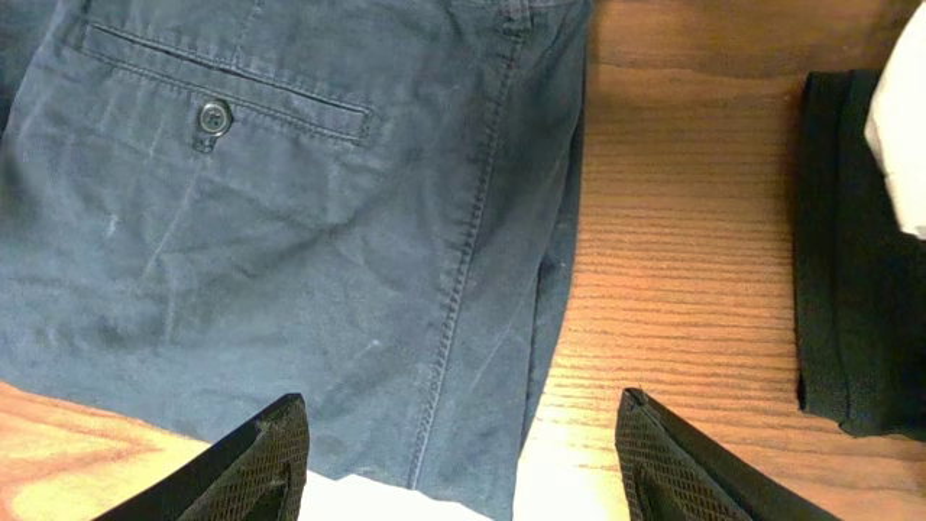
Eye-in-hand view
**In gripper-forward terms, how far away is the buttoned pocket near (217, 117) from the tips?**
It's 16.8 cm.

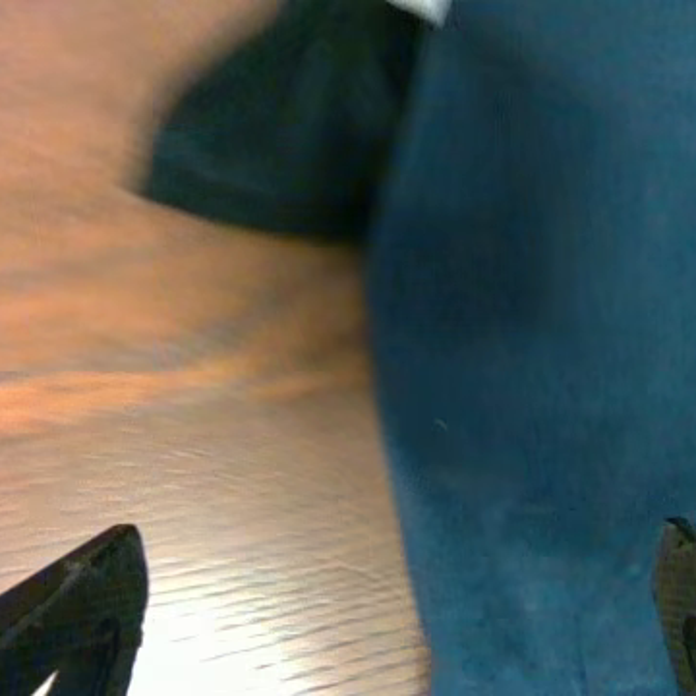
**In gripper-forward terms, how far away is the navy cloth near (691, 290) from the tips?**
It's 10.6 cm.

